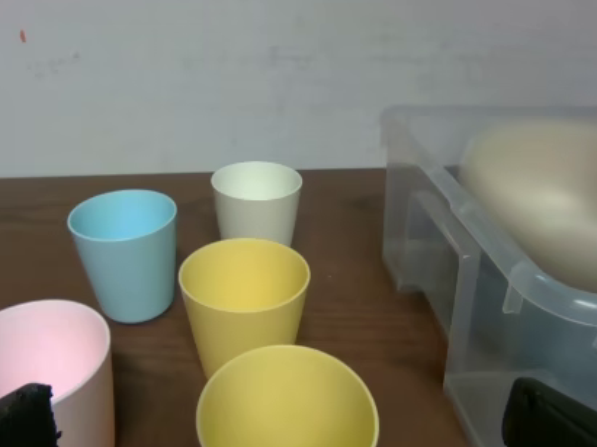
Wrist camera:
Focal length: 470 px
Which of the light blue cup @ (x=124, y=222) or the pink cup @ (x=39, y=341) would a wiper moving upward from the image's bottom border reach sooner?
the pink cup

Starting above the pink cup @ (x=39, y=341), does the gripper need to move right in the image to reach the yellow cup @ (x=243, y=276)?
yes

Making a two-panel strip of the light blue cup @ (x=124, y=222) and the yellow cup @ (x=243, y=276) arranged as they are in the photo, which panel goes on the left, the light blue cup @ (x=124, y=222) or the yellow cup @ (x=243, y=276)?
the light blue cup

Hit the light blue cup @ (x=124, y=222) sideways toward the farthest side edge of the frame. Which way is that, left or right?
right

